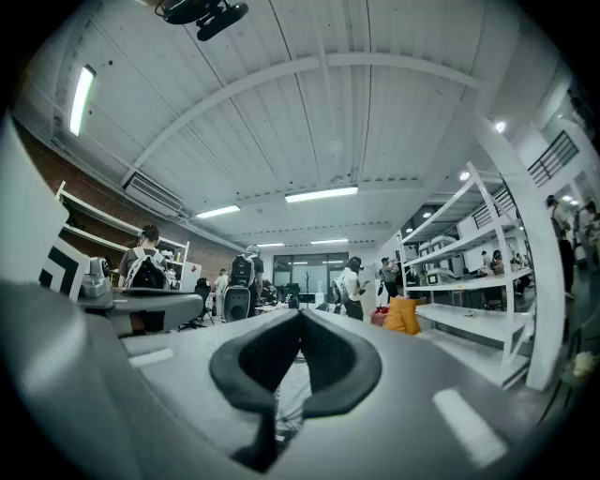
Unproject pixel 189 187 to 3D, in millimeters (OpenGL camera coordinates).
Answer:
(-2319, 1077, -2392)

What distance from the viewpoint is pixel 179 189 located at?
2389mm

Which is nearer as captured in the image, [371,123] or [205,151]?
[371,123]

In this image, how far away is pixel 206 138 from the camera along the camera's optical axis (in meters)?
1.475

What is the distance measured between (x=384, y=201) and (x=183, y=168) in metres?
4.110

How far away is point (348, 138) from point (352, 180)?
2.893ft

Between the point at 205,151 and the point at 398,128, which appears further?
the point at 205,151

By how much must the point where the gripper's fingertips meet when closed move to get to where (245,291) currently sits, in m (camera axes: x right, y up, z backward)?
(-0.686, -0.585, -1.513)

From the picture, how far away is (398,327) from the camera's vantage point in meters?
1.410

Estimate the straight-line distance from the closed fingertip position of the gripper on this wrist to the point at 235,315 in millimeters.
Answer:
1855

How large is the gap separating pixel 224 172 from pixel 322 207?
7.190 ft

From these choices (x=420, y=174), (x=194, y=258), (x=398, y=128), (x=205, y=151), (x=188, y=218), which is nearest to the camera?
(x=398, y=128)

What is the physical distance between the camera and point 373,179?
2.289 m

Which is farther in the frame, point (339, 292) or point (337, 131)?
point (339, 292)

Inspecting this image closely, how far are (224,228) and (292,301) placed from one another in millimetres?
3342

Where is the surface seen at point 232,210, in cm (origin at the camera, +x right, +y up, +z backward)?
(-137.7, 58.1, -261.4)

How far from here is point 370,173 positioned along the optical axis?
7.107 ft

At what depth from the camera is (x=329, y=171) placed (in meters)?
2.181

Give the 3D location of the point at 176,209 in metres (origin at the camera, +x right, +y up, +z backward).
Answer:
(-2.906, 0.703, -2.625)

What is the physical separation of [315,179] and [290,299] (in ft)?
12.271

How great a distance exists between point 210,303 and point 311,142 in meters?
4.641

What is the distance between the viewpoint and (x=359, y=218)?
3.771 m

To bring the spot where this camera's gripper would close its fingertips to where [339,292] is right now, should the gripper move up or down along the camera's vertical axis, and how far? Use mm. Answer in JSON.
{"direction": "down", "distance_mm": 781}

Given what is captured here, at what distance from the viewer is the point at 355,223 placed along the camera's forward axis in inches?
160.89

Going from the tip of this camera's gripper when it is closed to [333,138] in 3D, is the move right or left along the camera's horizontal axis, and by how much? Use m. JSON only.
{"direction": "right", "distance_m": 0.419}

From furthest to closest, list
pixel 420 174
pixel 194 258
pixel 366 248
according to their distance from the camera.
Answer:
1. pixel 366 248
2. pixel 194 258
3. pixel 420 174

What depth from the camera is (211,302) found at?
140.54 inches
